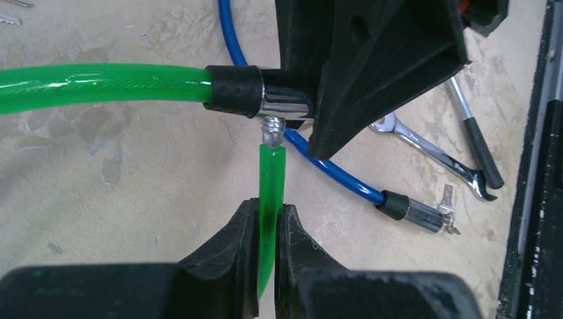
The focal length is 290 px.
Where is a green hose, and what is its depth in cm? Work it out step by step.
Pixel: (52, 86)
Edge pixels: (104, 64), (106, 101)
Apparent size = √((106 - 104)² + (101 - 64)²) = 37 px
Actual size ≈ 1.2 cm
Depth = focal length × actual size / apparent size = 290 × 1.2 / 37 = 9.4 cm
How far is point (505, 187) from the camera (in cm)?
32.6
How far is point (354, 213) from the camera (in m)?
0.263
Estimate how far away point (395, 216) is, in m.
0.256
